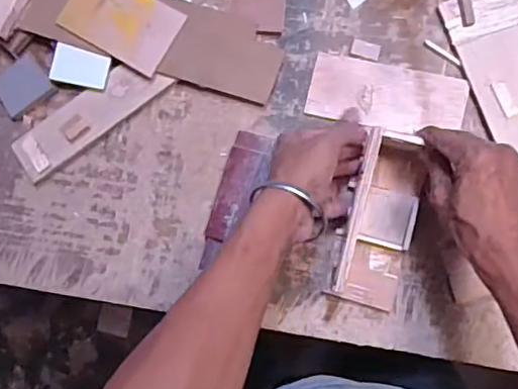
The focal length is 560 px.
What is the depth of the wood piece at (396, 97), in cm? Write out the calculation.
Edge pixels: (310, 82), (464, 113)
Actual span ≈ 16.5 cm
Span in the image = sqrt((464 - 310)^2 + (113 - 82)^2) = 157 px
Distance from the camera = focal length * actual span / span in the image = 560 * 16.5 / 157 = 58.9 cm
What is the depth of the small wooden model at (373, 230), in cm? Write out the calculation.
Edge pixels: (400, 132), (358, 304)
Actual span ≈ 17.0 cm
Span in the image = sqrt((400 - 358)^2 + (304 - 132)^2) = 177 px
Distance from the camera = focal length * actual span / span in the image = 560 * 17.0 / 177 = 53.8 cm
